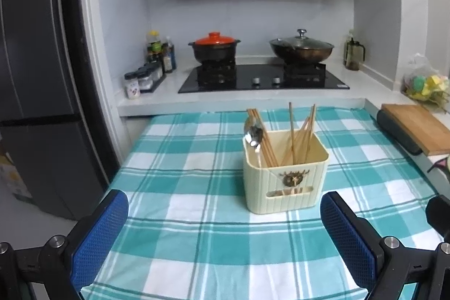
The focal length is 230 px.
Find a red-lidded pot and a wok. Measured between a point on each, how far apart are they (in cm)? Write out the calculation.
Red-lidded pot: at (213, 49), depth ≈ 99.5 cm
Wok: at (300, 49), depth ≈ 91.1 cm
Offset in the image plane ≈ 37.5 cm
Depth offset = 99.5 − 91.1 = 8.4 cm
Distance = √(offset in the image plane² + depth offset²) = √(37.5² + 8.4²) = 38.4 cm
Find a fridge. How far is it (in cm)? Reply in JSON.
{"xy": [56, 141], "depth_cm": 92.1}
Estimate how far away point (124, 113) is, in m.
0.896
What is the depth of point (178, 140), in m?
0.728
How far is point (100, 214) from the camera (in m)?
0.084
